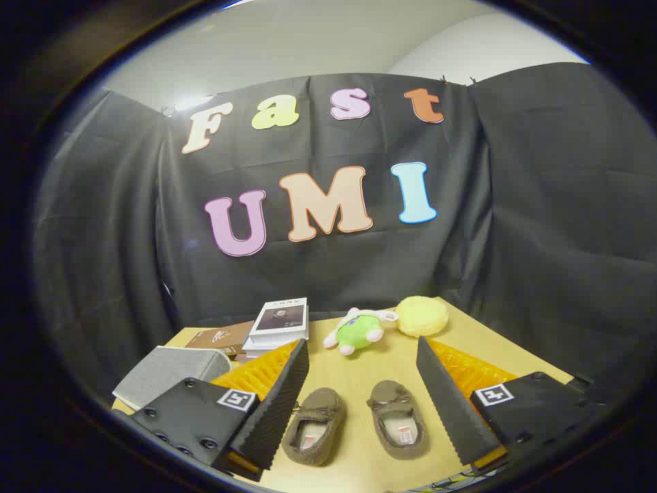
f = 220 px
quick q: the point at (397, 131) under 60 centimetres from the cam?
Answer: No
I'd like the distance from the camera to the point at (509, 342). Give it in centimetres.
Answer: 41.2 centimetres
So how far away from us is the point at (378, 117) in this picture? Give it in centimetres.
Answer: 87.5 centimetres
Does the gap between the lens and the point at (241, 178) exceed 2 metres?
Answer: No
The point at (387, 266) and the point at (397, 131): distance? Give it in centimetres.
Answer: 71.2 centimetres
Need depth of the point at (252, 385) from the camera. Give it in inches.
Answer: 3.4 inches
